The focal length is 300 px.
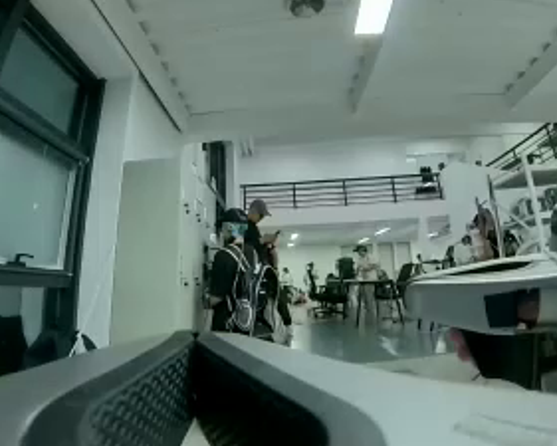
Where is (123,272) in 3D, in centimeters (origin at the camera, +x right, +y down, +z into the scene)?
(-86.4, 30.3, 154.9)

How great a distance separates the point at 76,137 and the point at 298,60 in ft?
6.19

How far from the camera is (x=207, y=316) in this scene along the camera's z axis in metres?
2.07

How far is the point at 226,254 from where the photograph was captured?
71.80 inches

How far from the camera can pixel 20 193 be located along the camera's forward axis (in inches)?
45.21

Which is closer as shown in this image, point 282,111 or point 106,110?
point 106,110

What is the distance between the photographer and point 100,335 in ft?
4.60

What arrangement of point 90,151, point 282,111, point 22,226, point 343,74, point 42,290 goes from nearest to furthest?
point 22,226 < point 42,290 < point 90,151 < point 343,74 < point 282,111

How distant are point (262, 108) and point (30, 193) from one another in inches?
95.49

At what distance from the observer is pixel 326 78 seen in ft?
8.69

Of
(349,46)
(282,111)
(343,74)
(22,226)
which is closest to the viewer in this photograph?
(22,226)

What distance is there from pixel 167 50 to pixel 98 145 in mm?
976

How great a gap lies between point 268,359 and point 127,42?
2.23 metres

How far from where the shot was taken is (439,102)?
307.6cm

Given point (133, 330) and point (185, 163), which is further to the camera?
point (185, 163)

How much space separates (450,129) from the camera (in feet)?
10.79

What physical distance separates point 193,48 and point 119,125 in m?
0.88

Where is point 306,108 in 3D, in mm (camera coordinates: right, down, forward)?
(330, -1210, 3125)

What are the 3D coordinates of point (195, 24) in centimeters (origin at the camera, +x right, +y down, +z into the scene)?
(-52.3, -141.5, 180.5)

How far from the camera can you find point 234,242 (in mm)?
1875

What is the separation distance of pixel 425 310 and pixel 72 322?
6.087 feet

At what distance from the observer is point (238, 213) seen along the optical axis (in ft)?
6.47

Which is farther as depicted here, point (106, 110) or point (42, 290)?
point (106, 110)
